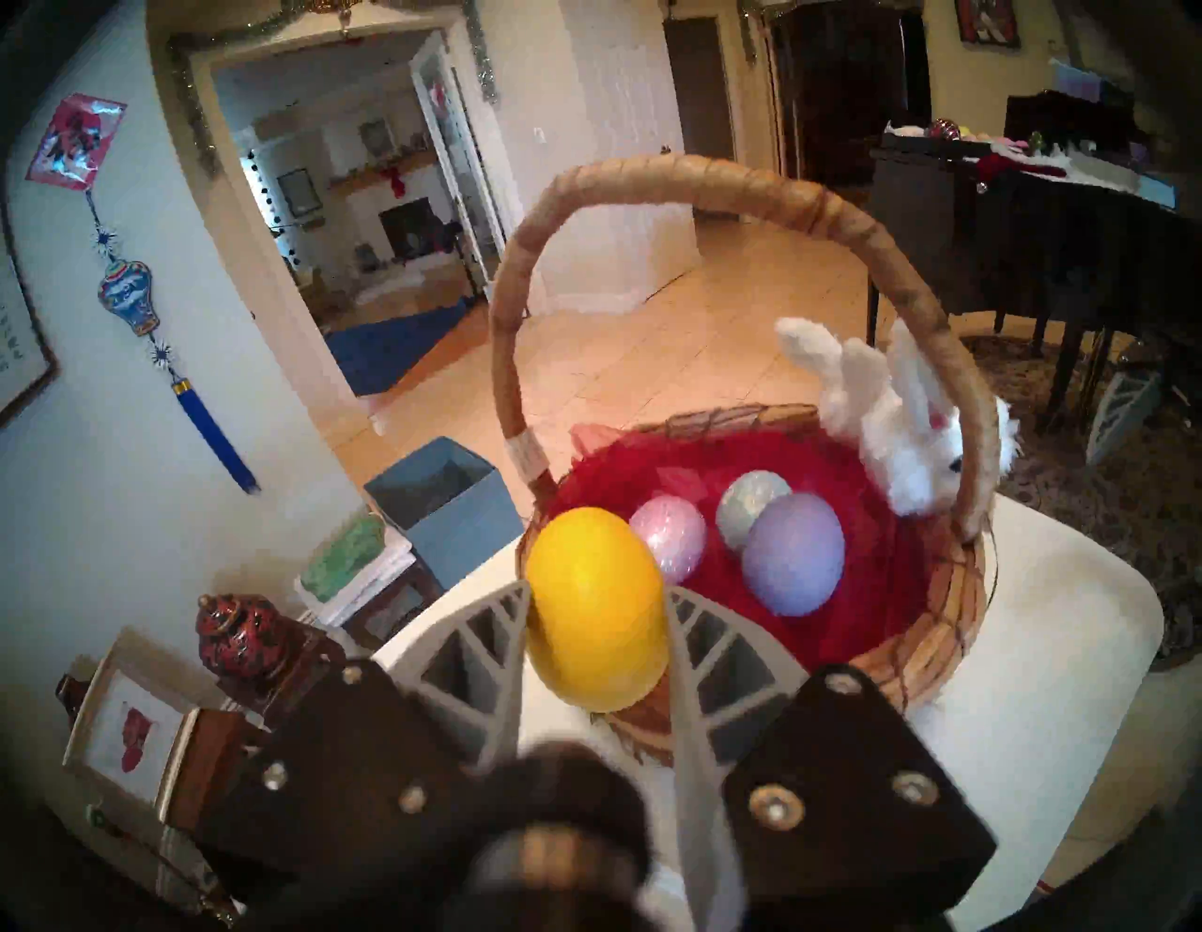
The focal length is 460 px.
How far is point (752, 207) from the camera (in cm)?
13.0
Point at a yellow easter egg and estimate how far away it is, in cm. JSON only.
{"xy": [595, 609], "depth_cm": 11.6}
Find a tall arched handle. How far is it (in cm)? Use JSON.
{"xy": [716, 186], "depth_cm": 12.9}
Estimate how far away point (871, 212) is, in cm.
114.8
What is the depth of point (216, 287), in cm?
94.7
